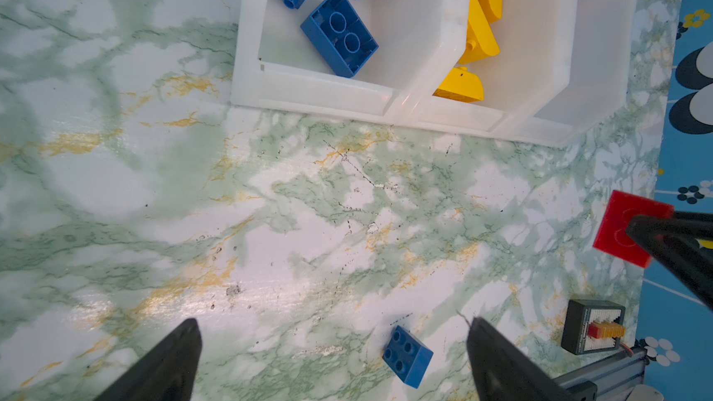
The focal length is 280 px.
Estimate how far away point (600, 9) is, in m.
0.286
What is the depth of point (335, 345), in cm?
24.1
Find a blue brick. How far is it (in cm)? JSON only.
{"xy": [407, 357], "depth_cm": 24.4}
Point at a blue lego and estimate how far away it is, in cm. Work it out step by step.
Pixel: (338, 34)
Edges: (318, 51), (360, 20)
Span in pixels = sqrt((360 - 318)^2 + (51 - 20)^2) = 52 px
Actual span: about 3.7 cm
Depth = focal length * actual span / span in pixels = 280 * 3.7 / 52 = 19.9 cm
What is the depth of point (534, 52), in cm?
23.2
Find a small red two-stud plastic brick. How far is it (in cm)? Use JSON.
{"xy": [626, 205], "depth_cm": 21.5}
